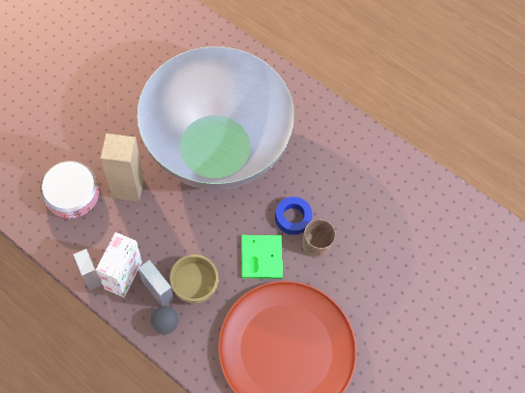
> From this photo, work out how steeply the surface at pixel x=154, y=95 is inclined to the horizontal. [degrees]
~71°
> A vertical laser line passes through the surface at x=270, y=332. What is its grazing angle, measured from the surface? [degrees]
~90°
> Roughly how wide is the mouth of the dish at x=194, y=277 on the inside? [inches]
~2.5 in
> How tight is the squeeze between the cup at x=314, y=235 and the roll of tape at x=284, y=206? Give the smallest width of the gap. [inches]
~0.2 in
